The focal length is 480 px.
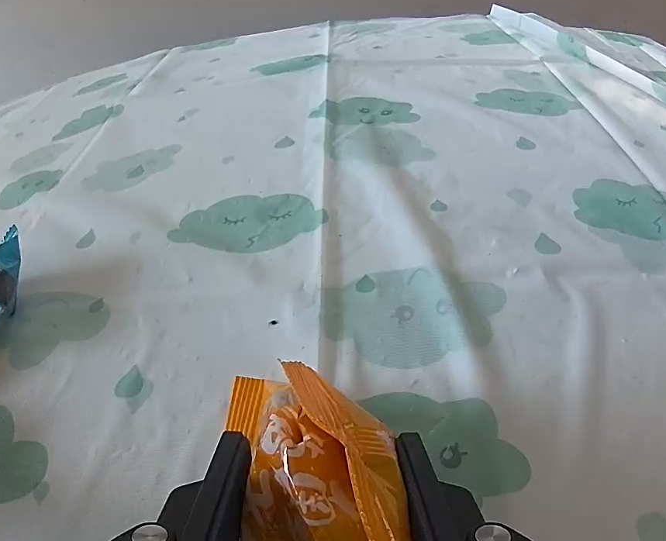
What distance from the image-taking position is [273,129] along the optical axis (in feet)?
0.927

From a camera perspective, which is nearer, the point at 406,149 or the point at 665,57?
the point at 406,149

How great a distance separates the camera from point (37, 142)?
352 mm

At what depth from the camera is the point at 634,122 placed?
0.259m

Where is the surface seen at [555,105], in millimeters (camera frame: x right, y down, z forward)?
(145, -111, 278)

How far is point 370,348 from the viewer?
0.155 m

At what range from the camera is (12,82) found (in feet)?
3.636

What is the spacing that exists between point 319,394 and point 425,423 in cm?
4.1

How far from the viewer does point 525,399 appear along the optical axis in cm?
13.4

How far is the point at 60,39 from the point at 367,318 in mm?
1321

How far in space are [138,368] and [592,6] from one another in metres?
1.246

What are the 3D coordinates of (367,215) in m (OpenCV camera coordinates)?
(0.015, -0.024, 0.206)

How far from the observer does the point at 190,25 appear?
1.033 metres

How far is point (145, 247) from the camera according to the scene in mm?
210

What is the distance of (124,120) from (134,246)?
17.8cm

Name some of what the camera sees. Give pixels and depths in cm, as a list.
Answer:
- tablecloth [471, 170]: 22.6 cm
- orange pack [316, 487]: 8.7 cm

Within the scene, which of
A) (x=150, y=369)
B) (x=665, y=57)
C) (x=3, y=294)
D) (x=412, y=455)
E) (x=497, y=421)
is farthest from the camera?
(x=665, y=57)

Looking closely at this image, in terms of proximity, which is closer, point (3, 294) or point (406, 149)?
point (3, 294)
